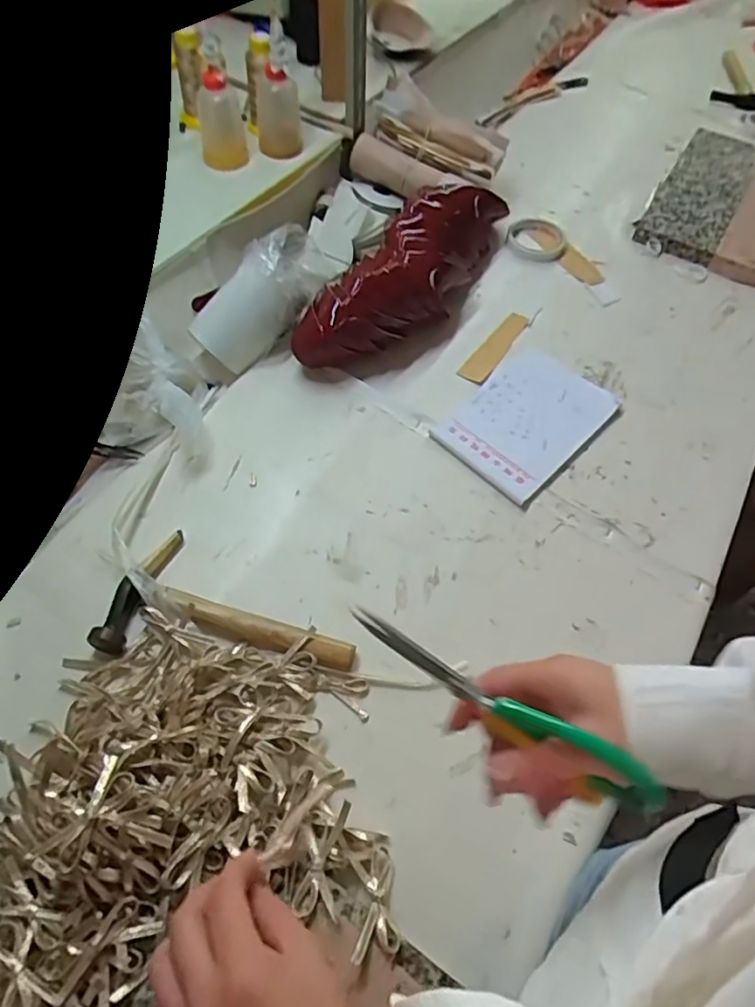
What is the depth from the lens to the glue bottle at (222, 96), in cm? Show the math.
Edge pixels: (208, 35), (228, 172)
Real size parallel to the image plane ~ 20.0 cm
Size in the image = sqrt((228 - 208)**2 + (172 - 35)**2) = 138 px
Focal length ~ 600 px
Depth = focal length * real size / size in the image = 600 * 20.0 / 138 = 87.0 cm
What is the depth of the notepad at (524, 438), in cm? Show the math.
Edge pixels: (581, 376), (480, 477)
Real size parallel to the image plane ~ 18.0 cm
Size in the image = sqrt((581 - 480)**2 + (477 - 376)**2) = 143 px
Depth = focal length * real size / size in the image = 600 * 18.0 / 143 = 75.5 cm
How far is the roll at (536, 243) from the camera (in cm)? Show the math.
Edge pixels: (506, 240), (566, 240)
Real size parallel to the image plane ~ 9.5 cm
Size in the image = 566 - 506 = 60 px
Depth = focal length * real size / size in the image = 600 * 9.5 / 60 = 95.0 cm
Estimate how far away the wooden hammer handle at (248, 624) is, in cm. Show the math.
Edge pixels: (167, 599), (356, 658)
Real size parallel to the image plane ~ 19.2 cm
Size in the image = sqrt((356 - 167)**2 + (658 - 599)**2) = 198 px
Depth = focal length * real size / size in the image = 600 * 19.2 / 198 = 58.2 cm
